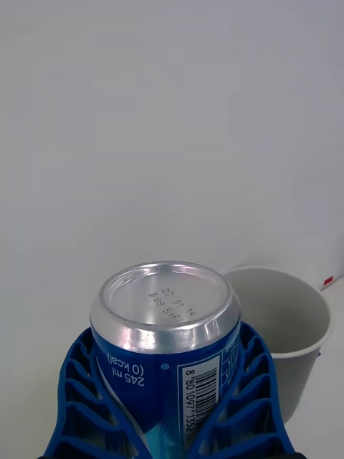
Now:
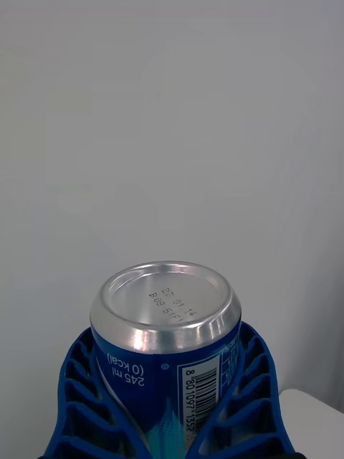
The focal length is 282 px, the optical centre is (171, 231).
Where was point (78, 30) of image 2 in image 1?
[243, 70]
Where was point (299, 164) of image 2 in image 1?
out of view
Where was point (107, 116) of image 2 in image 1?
[251, 108]
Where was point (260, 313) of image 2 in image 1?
[327, 215]
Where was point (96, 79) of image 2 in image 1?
[248, 90]
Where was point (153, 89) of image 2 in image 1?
[273, 86]
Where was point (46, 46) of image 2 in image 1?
[230, 82]
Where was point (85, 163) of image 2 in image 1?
[240, 132]
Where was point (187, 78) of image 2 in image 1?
[292, 73]
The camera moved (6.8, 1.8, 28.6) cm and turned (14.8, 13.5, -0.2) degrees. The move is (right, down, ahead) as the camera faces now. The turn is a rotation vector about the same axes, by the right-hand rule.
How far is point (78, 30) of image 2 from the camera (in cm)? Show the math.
Match in image 1: (243, 70)
Lens distortion: small
With the camera's turn undone = (243, 70) rotated by (-14.8, -13.5, 0.2) degrees = (171, 159)
Parallax in y = 159 − 30 = 129 px
Pixels from centre = 159 − 231 = -72 px
Depth = (focal length × move down − pixels from centre × move ahead) ÷ parallax = (282 × 1.8 − (-72) × 28.6) ÷ 129 = (507.6 − (-2059.2)) ÷ 129 = 2566.8 ÷ 129 = 19.9 cm
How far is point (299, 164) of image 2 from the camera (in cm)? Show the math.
Match in image 1: out of view, so can't triangulate
Depth ≈ 43.2 cm
